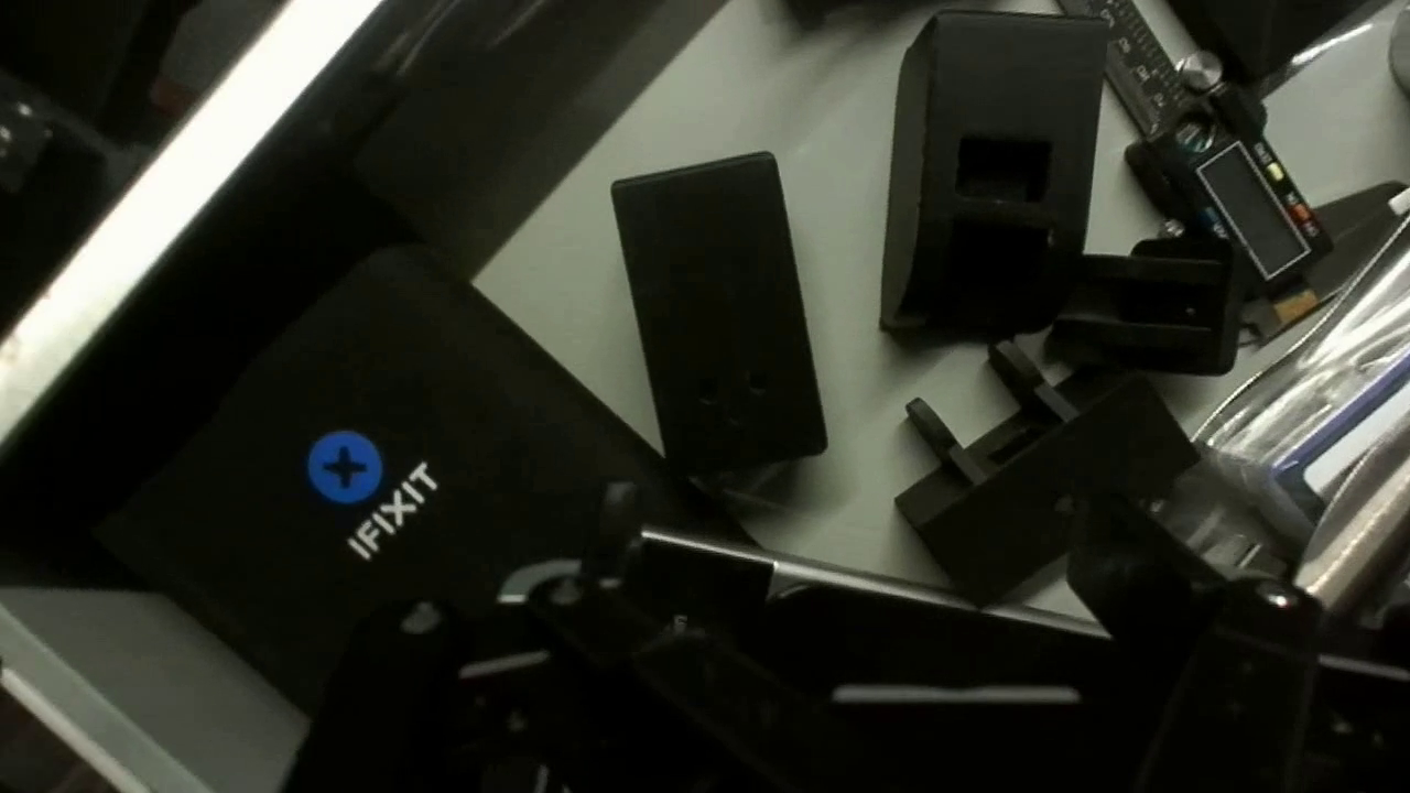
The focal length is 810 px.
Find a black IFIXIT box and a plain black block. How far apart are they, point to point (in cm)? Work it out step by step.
Black IFIXIT box: at (331, 473), depth ≈ 23.2 cm
Plain black block: at (717, 310), depth ≈ 21.5 cm
Difference across the image ≈ 12.0 cm
Depth difference = 23.2 - 21.5 = 1.7 cm
Total distance = √(difference across the image² + depth difference²) = √(12.0² + 1.7²) = 12.1 cm
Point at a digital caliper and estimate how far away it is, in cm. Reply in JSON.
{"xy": [1256, 210], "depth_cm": 24.0}
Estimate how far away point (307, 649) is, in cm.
24.0
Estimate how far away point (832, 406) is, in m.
0.262
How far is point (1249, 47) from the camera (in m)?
0.240
